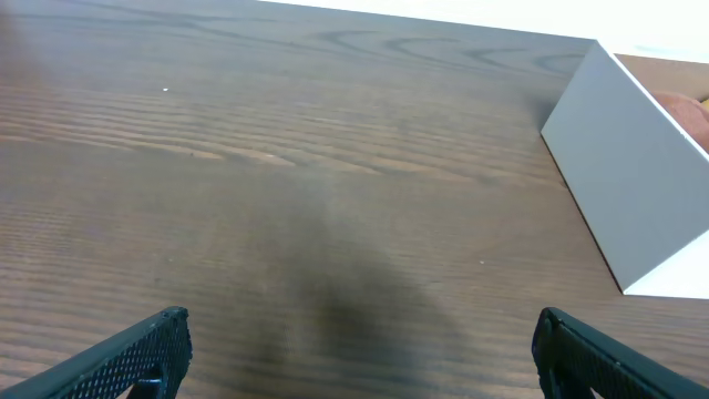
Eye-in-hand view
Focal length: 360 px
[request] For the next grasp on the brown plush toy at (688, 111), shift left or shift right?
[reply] My answer: right.
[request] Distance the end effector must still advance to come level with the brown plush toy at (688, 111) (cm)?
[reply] Close to 18.4 centimeters.
